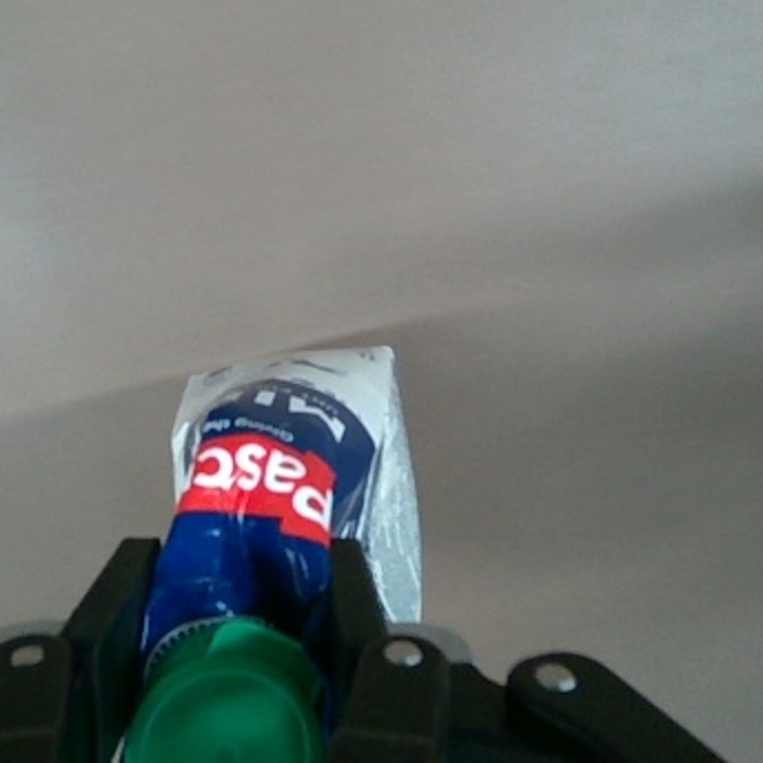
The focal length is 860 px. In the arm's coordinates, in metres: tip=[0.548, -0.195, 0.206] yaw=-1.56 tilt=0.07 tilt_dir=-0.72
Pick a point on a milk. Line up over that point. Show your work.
Milk: pixel (298, 477)
Where the gripper would land: (237, 620)
Error right in the image: about 0.012 m
Error up in the image: about 0.026 m
Image right, in the arm's axes = (cos(yaw), sin(yaw)) = (cos(-1.56), sin(-1.56)) = (0.011, -1.000)
Image up, in the arm's axes = (-sin(yaw), cos(yaw)) = (1.000, 0.011)
Move = error right * image right + error up * image up = 0.012 * (0.011, -1.000) + 0.026 * (1.000, 0.011) = (0.026, -0.012) m
Goal = tip + move = (0.548, -0.195) + (0.026, -0.012) = (0.574, -0.207) m
Distance to move = sqrt(0.026^2 + (-0.012)^2) = 0.029 m
Lined up already (within 0.02 m)? 0.029 >= 0.02, so no
